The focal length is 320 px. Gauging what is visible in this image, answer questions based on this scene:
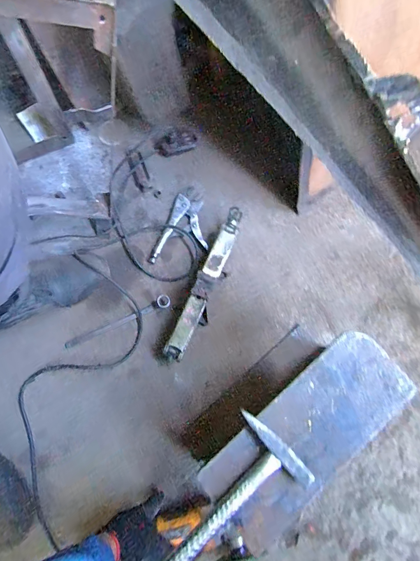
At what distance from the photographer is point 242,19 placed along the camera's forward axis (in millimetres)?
191

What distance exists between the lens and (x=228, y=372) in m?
0.734

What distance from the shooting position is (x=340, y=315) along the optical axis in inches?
30.72

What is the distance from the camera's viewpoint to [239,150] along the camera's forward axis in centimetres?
78.3

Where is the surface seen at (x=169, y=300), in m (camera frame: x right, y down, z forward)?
(-0.096, 0.038, 0.717)

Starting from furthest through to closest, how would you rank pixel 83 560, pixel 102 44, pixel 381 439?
pixel 381 439
pixel 102 44
pixel 83 560

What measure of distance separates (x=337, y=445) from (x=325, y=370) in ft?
0.316

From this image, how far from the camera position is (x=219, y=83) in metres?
0.694

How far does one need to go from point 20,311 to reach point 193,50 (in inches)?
25.06

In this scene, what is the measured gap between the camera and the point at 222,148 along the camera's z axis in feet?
2.576

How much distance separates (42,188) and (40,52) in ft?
0.977

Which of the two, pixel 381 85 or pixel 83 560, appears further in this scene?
pixel 83 560

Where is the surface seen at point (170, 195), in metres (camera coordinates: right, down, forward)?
(-0.105, -0.219, 0.790)

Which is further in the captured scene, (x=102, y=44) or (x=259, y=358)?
(x=259, y=358)

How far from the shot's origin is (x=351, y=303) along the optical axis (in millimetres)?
791

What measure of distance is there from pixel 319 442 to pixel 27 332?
61.2 cm

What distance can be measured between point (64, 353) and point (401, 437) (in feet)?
2.365

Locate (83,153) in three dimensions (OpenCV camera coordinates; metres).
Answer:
(-0.329, -0.331, 0.778)

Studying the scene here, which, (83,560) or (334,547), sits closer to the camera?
(83,560)

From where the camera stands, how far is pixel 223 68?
2.198ft

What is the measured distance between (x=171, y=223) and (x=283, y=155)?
31.1cm

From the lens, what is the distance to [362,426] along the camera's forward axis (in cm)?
50.1

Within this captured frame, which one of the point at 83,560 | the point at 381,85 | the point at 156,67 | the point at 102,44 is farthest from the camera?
the point at 156,67
